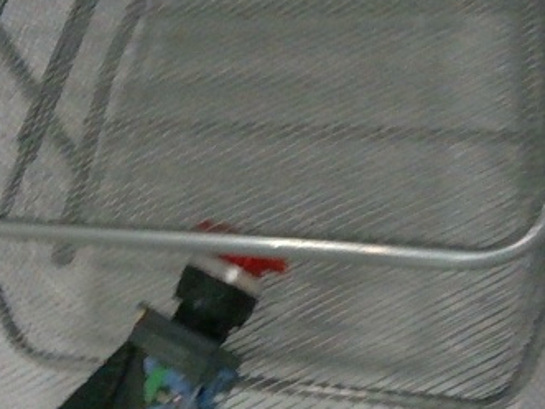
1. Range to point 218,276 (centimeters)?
24.0 cm
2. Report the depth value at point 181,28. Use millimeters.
423 mm
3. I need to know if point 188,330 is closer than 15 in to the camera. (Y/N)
Y
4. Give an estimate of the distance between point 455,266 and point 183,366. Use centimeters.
10.1 cm
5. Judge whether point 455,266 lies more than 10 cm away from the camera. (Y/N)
Y
